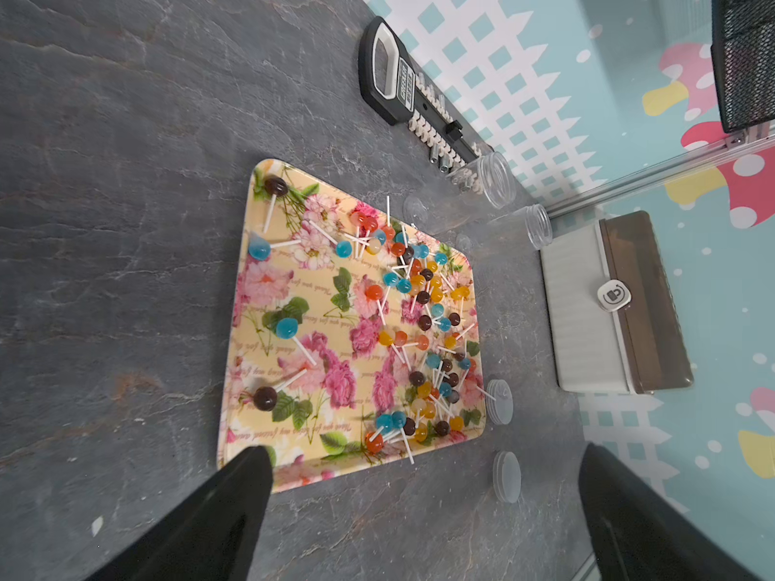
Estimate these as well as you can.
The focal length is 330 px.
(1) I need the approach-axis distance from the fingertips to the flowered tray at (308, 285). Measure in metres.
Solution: around 0.162 metres
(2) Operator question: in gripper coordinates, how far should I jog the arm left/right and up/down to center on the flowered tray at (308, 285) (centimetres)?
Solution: 8.8 centimetres left, 2.8 centimetres down
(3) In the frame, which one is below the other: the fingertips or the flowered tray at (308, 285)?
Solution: the fingertips
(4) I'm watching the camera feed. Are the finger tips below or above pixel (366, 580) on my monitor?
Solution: above
